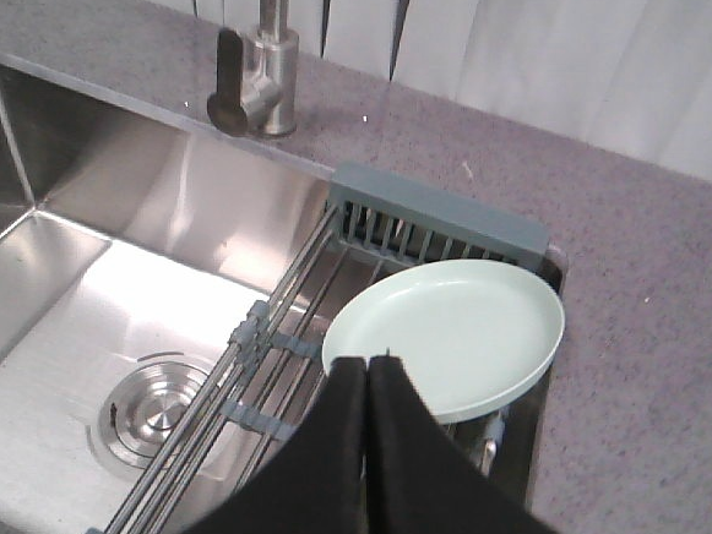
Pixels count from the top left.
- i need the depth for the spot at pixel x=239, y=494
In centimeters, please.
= 7.2
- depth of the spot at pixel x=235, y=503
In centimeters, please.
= 7.0
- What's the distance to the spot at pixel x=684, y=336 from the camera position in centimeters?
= 44.9
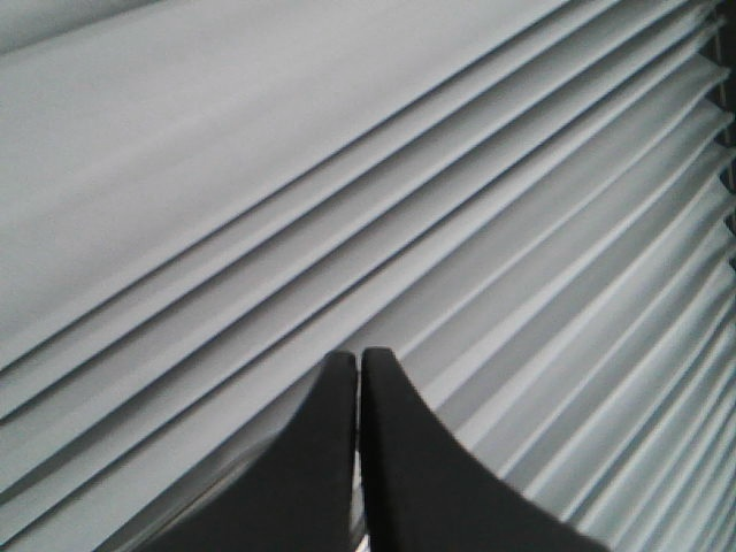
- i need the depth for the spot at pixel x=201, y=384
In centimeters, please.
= 90.8
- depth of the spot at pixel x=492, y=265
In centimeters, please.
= 120.4
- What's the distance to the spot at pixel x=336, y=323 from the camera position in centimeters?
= 102.1
